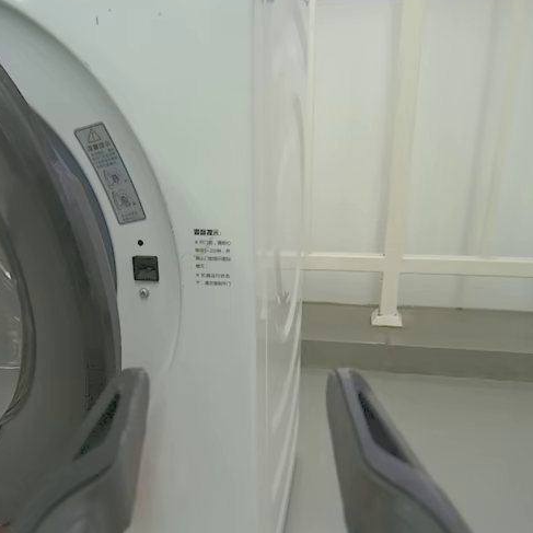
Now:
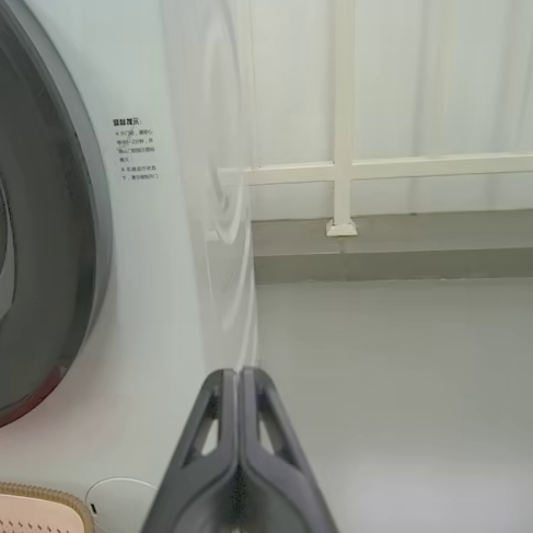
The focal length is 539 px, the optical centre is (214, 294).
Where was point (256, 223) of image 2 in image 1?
[304, 306]
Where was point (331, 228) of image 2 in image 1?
[376, 317]
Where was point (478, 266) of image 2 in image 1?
[525, 370]
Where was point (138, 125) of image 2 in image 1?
[217, 236]
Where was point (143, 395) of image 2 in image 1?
[188, 492]
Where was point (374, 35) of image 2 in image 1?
[431, 136]
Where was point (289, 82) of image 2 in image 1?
[344, 174]
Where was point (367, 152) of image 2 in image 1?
[416, 246]
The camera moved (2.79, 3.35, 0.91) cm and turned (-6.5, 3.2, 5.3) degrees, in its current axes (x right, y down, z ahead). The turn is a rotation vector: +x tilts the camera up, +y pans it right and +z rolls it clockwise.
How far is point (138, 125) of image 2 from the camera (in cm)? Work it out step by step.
In image 1: (217, 236)
Lens distortion: small
With the camera's turn undone = (217, 236) rotated by (6.5, -3.2, -5.3) degrees = (178, 174)
Shift in y = 174 - 125 = 49 px
Pixels from centre = 174 - 294 = -120 px
Depth = (focal length · move down - pixels from centre · move ahead) / shift = (539 · 3.35 - (-120) · 0.91) / 49 = (1805.65 - (-109.2)) / 49 = 1914.85 / 49 = 39.1 cm
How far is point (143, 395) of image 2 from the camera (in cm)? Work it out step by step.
In image 1: (188, 492)
Lens distortion: small
With the camera's turn undone = (188, 492) rotated by (6.5, -3.2, -5.3) degrees = (174, 429)
Shift in y = 429 - 395 = 34 px
Pixels from centre = 429 - 294 = 135 px
Depth = (focal length · move down - pixels from centre · move ahead) / shift = (539 · 3.35 - 135 · 0.91) / 34 = (1805.65 - 122.85) / 34 = 1682.8 / 34 = 49.5 cm
